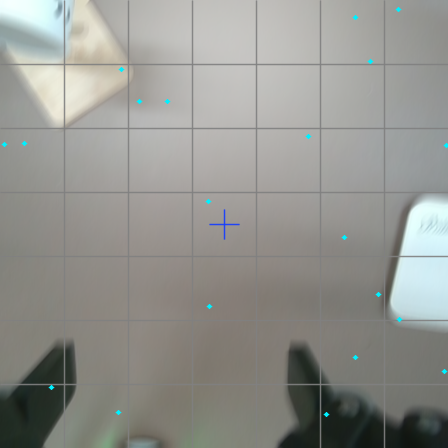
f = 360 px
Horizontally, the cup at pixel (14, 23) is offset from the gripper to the left.
